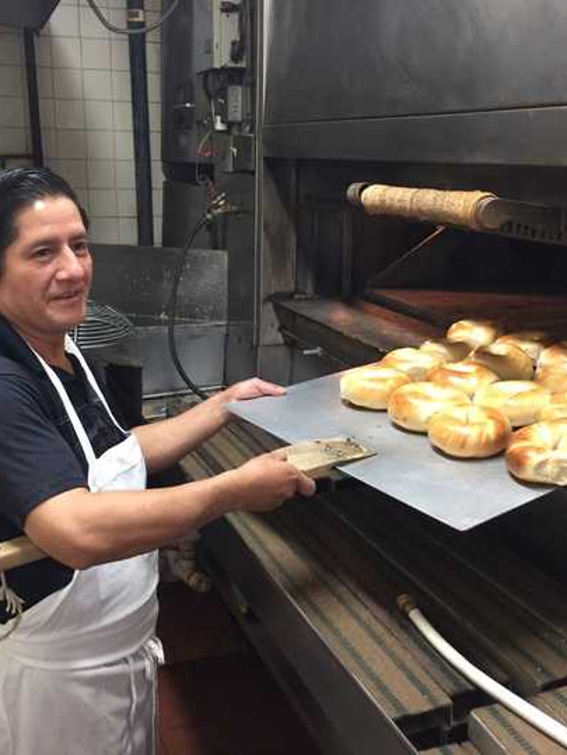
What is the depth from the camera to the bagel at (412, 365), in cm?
142.2
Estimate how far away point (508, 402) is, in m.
1.248
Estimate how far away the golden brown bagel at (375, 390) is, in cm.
134.0
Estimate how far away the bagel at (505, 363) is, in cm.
140.7
